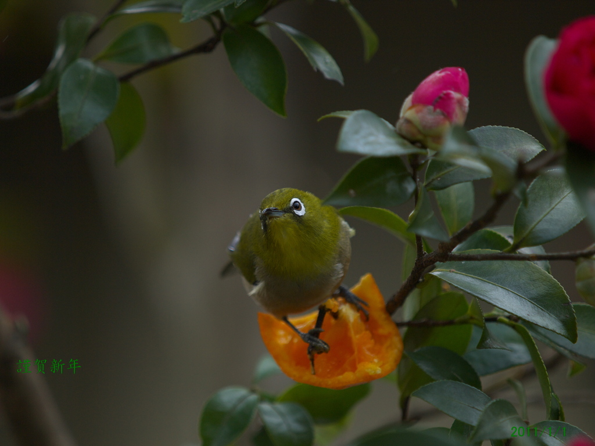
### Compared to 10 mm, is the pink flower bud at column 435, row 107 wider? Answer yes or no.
yes

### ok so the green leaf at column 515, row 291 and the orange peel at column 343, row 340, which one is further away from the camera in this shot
It's the orange peel.

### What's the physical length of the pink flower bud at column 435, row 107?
It's about 3.3 cm long.

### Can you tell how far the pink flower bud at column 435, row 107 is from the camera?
Depth: 26.7 cm.

